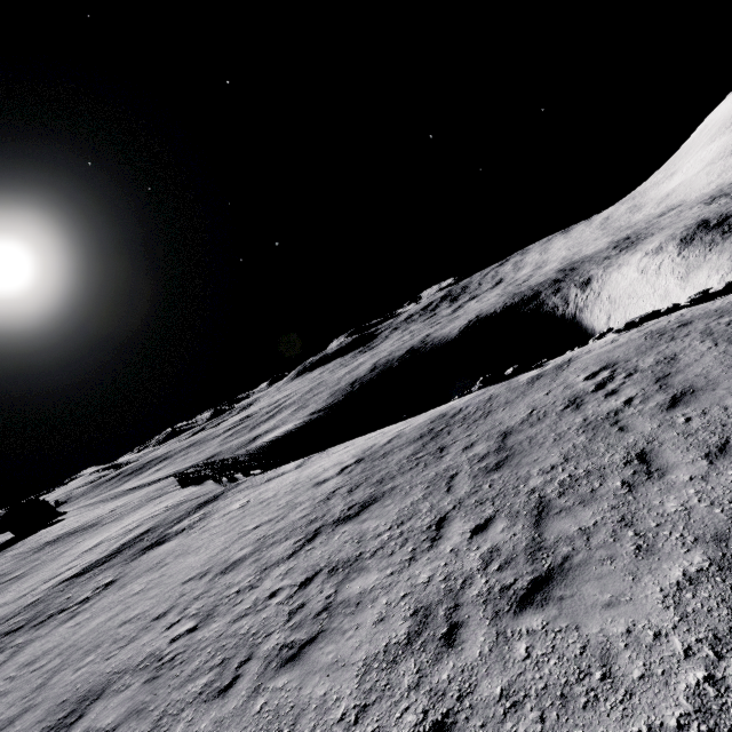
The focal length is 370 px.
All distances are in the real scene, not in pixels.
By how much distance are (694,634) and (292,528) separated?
9938 millimetres

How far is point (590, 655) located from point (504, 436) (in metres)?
6.82

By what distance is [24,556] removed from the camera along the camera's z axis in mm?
33625

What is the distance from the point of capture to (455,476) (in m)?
9.72

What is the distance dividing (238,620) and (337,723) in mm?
4290

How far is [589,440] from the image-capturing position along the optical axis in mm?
8281

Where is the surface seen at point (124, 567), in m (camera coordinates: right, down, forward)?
(-10.90, 9.09, 16.48)

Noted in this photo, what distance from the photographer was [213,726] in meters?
5.68

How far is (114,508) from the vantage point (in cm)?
3953

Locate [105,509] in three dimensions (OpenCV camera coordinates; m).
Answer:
(-29.90, 16.50, 42.06)

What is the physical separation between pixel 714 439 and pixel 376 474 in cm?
881

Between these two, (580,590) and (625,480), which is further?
(625,480)

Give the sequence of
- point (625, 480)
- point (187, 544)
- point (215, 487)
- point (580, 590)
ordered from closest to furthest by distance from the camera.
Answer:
point (580, 590), point (625, 480), point (187, 544), point (215, 487)

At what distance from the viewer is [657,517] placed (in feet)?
17.9

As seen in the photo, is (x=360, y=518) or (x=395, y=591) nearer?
(x=395, y=591)

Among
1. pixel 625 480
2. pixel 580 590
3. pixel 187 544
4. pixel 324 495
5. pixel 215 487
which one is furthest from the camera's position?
pixel 215 487

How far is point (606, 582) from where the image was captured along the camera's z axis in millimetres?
4852

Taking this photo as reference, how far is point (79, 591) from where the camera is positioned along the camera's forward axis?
1622 cm

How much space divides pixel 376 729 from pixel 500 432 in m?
8.03

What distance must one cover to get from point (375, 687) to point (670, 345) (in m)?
12.2

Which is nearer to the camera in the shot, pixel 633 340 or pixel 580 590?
pixel 580 590

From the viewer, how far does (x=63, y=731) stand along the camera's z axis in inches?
289

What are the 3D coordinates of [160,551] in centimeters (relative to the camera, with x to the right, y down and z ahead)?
(-905, 820, 1614)
